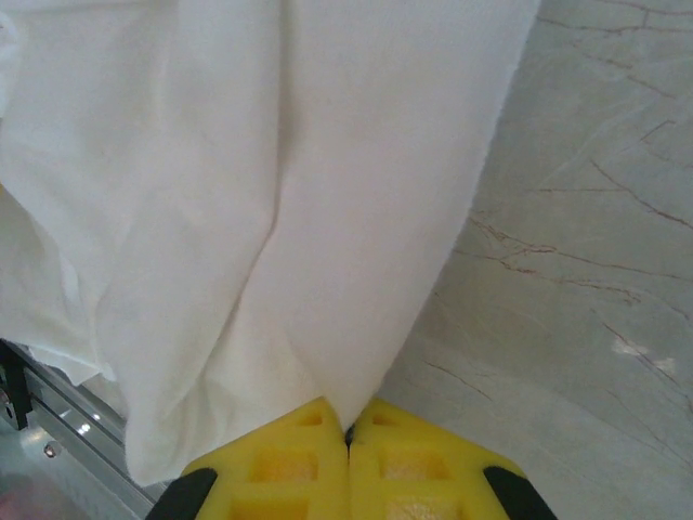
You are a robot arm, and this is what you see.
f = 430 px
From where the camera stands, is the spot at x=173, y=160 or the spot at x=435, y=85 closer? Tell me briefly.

The spot at x=435, y=85, I think.

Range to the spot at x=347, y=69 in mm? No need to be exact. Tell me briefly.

Close to 92 mm.

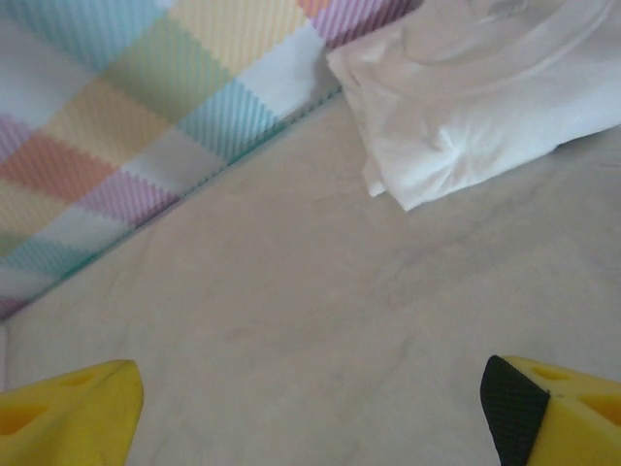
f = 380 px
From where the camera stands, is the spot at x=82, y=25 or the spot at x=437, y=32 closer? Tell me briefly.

The spot at x=82, y=25, I think.

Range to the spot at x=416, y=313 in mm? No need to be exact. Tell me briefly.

Close to 306 mm.

